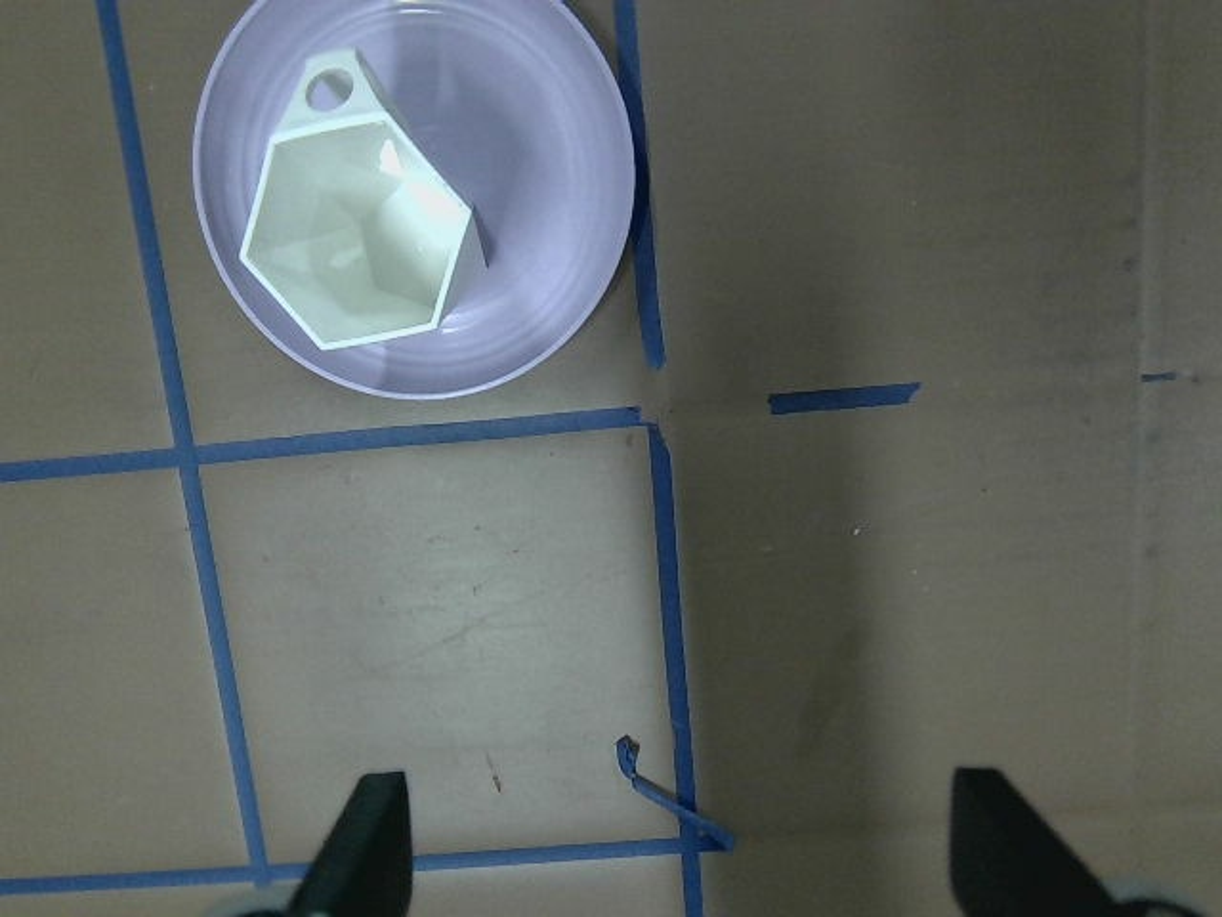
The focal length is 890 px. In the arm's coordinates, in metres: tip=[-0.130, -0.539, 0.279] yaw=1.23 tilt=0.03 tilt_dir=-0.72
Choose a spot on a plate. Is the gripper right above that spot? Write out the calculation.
Plate: pixel (556, 213)
Where the gripper would land: (651, 493)
Offset right in the picture: about -0.042 m
Offset up in the picture: about 0.138 m
Picture right, in the arm's axes = (cos(yaw), sin(yaw)) = (cos(1.23), sin(1.23)) = (0.334, 0.942)
Picture up, in the arm's axes = (-sin(yaw), cos(yaw)) = (-0.942, 0.334)
Move = offset right * picture right + offset up * picture up = -0.042 * (0.334, 0.942) + 0.138 * (-0.942, 0.334) = (-0.144, 0.007) m
Goal = tip + move = (-0.130, -0.539) + (-0.144, 0.007) = (-0.274, -0.532) m
Length of the move = sqrt((-0.144)^2 + 0.007^2) = 0.144 m
Lined up (within 0.02 m)? 0.144 >= 0.02, so no
